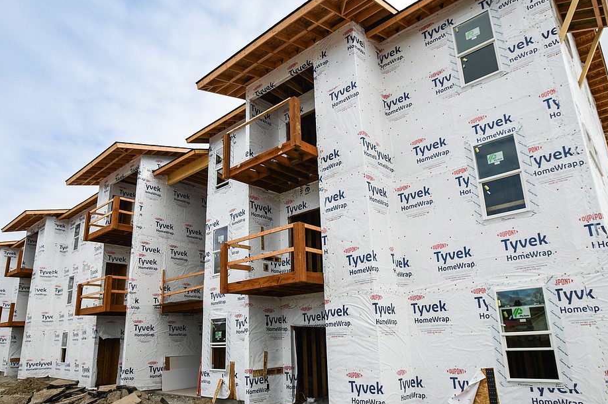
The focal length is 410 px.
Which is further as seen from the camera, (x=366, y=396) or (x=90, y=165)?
(x=90, y=165)

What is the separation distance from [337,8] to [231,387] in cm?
1177

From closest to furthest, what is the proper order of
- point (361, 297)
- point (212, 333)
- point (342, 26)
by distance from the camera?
point (361, 297), point (342, 26), point (212, 333)

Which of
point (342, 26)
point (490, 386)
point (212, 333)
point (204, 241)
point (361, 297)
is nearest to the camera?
point (490, 386)

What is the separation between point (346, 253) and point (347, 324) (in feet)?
5.86

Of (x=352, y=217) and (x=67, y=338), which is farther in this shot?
(x=67, y=338)

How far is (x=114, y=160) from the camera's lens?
66.4 ft

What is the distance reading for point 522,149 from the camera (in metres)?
9.15

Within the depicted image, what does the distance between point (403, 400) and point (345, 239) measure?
408 centimetres

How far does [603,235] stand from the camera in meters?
7.82

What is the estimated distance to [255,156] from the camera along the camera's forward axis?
42.5 feet

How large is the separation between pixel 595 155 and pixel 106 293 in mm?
18287

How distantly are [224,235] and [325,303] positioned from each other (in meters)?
5.84

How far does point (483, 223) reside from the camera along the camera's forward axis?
933cm

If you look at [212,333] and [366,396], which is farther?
[212,333]

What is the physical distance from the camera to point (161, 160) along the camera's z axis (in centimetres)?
1980

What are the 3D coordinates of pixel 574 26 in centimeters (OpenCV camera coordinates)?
(726, -471, 1107)

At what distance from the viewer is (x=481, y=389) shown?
8557 millimetres

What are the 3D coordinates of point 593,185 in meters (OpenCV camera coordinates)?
(5.80, -0.33, 8.08)

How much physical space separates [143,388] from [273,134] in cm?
1165

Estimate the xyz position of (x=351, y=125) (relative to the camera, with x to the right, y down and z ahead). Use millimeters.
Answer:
(1284, -2069, 11143)

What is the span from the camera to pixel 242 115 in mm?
15645

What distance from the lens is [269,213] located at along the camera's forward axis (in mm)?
14505
